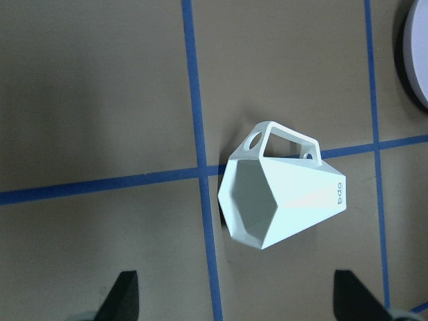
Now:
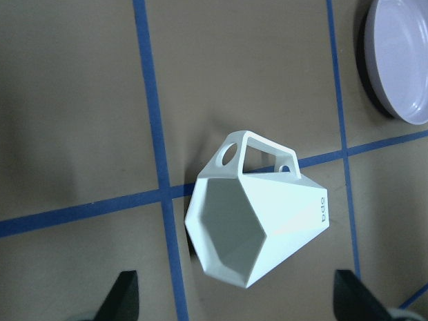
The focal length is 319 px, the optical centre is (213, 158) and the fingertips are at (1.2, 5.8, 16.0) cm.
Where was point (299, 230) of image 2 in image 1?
[312, 208]
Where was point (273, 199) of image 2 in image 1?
[289, 180]
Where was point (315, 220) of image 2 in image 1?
[331, 202]
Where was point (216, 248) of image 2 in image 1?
[242, 219]
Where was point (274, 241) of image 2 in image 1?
[286, 213]
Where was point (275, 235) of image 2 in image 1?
[287, 208]
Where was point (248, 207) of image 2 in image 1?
[265, 184]
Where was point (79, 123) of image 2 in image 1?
[137, 112]
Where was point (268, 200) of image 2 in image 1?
[285, 180]
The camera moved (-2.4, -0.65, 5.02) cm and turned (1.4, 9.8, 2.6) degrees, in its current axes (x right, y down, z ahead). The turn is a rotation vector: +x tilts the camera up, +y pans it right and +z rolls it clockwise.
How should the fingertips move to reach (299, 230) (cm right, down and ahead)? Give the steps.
In image 1: (312, 208)
Lens distortion: small
Corrected for the turn = (312, 208) rotated by (-1.4, -9.8, -2.6) degrees = (257, 211)
Shift in x = 257 - 299 = -42 px
Pixels from centre = 257 - 213 = 44 px
Depth = (focal length * move right - pixels from centre * move ahead) / shift = (319 * (-2.4) - 44 * 5.02) / (-42) = (-765.6 - 220.88) / (-42) = -986.48 / (-42) = 23.5 cm
Right of the camera = (x - centre x) * depth / focal length = (299 - 213) * 23.5 / 319 = 6.3 cm
Down from the camera = (y - centre y) * depth / focal length = (230 - 158) * 23.5 / 319 = 5.3 cm
Offset = (right, down, depth) - fingertips = (6.3, 5.3, 23.5) - (1.2, 5.8, 16.0) = (5.1, -0.5, 7.5) cm
Between the fingers? no
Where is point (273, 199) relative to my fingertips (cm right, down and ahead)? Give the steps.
In image 1: (289, 180)
Lens distortion: small
Corrected for the turn = (289, 180) rotated by (-1.4, -9.8, -2.6) degrees = (234, 185)
Shift in x = 234 - 273 = -39 px
Pixels from centre = 234 - 213 = 21 px
Depth = (focal length * move right - pixels from centre * move ahead) / shift = (319 * (-2.4) - 21 * 5.02) / (-39) = (-765.6 - 105.42) / (-39) = -871.02 / (-39) = 22.3 cm
Right of the camera = (x - centre x) * depth / focal length = (273 - 213) * 22.3 / 319 = 4.2 cm
Down from the camera = (y - centre y) * depth / focal length = (199 - 158) * 22.3 / 319 = 2.9 cm
Offset = (right, down, depth) - fingertips = (4.2, 2.9, 22.3) - (1.2, 5.8, 16.0) = (3.0, -2.9, 6.3) cm
Between the fingers? no
